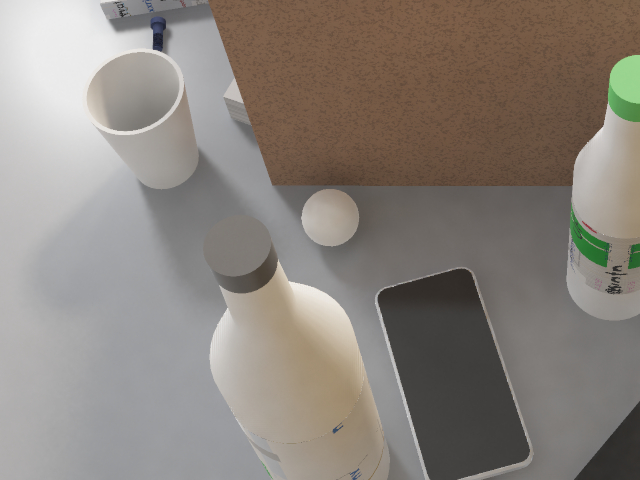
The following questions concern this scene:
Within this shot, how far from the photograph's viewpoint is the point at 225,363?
618 mm

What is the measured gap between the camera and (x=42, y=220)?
3.025 feet

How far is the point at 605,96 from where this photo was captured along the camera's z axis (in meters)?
0.774

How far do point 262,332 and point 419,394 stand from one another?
24.9cm

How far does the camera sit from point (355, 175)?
0.885 m

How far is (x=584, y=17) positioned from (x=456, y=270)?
0.209 m

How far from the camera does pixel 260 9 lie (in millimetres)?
726

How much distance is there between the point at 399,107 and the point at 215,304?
191 millimetres

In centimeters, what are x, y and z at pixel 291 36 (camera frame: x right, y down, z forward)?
(-1.7, -12.2, 74.7)

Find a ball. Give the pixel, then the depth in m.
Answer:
(330,217), 0.845 m

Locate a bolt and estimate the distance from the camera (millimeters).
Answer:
[158, 32], 977 millimeters

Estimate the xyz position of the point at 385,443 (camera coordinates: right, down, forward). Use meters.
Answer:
(0.041, 0.126, 0.774)

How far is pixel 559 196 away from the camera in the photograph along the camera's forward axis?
87.0 centimetres

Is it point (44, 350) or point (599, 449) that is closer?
point (599, 449)

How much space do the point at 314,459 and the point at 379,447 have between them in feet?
0.251

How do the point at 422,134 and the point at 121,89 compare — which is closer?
the point at 422,134

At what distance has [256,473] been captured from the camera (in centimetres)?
80.6

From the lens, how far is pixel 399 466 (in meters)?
0.795

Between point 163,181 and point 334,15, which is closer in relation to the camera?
point 334,15
